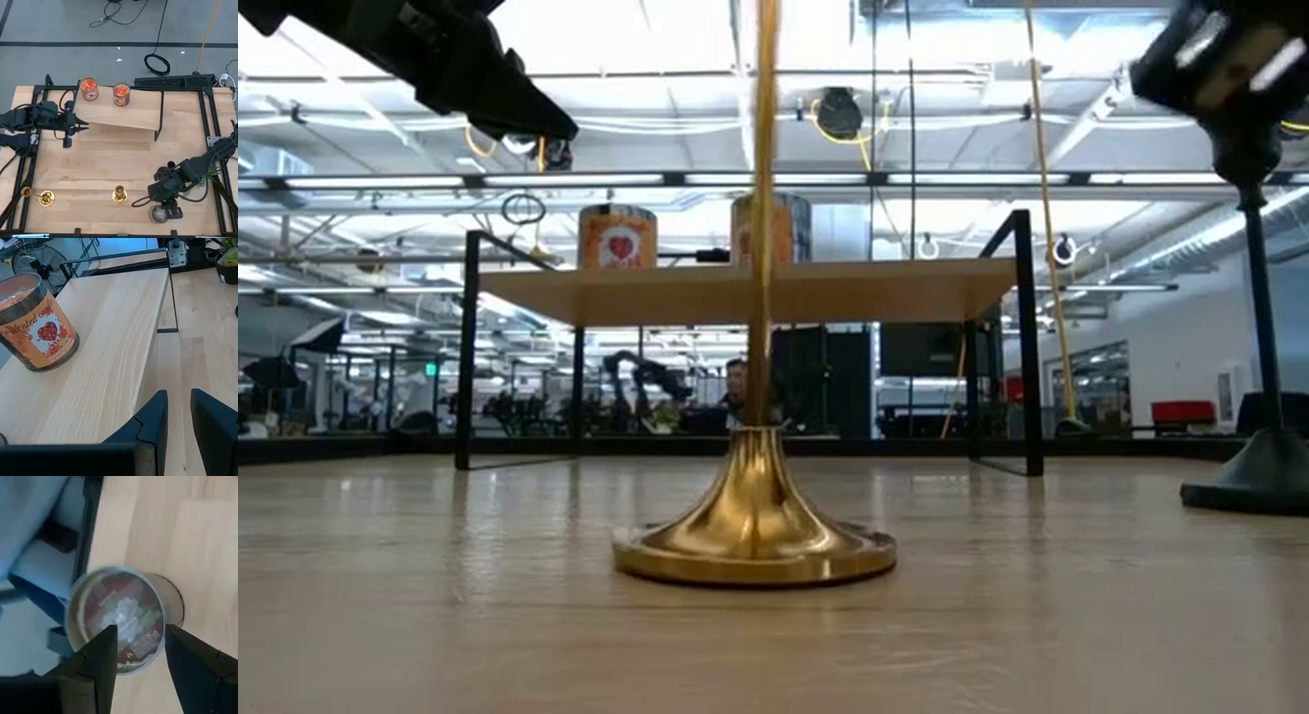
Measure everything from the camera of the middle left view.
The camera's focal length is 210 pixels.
Compute the depth difference, the spot at (9, 354) minus the spot at (145, 372).
1) 200.3 centimeters
2) 345.8 centimeters
1
does the small potted plant located at (237, 254) exceed 100 centimeters in distance from the camera
1) Yes
2) No
2
Depth of the spot at (190, 436) from the viewer?
1) 17.9 centimeters
2) 31.0 centimeters
3) 53.4 centimeters
2
Could you work out the distance between the small potted plant located at (237, 254) and the spot at (19, 260)?
1) 88.0 centimeters
2) 243.7 centimeters
3) 146.4 centimeters
2
How far off is the spot at (19, 260) from whoever took this picture?
1) 109.8 centimeters
2) 240.4 centimeters
2
Now determine: the spot at (51, 254) or the spot at (170, 338), which is farther from the camera?
1) the spot at (51, 254)
2) the spot at (170, 338)
1
